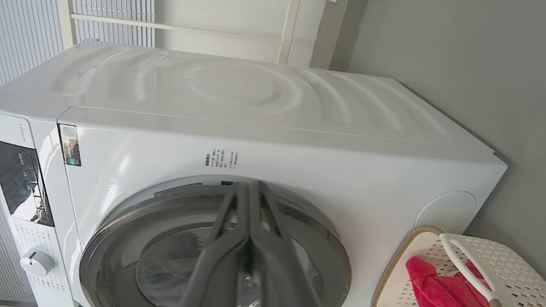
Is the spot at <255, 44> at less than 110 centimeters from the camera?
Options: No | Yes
No

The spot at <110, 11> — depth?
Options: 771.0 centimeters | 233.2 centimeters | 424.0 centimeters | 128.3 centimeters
128.3 centimeters

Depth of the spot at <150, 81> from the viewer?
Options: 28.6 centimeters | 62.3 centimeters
62.3 centimeters

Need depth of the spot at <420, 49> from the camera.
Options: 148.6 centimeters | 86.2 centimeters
86.2 centimeters

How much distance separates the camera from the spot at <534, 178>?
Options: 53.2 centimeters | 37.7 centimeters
53.2 centimeters

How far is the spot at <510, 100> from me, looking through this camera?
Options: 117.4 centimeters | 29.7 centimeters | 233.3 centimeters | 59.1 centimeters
59.1 centimeters

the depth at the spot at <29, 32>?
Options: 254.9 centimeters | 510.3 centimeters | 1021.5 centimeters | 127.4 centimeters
127.4 centimeters

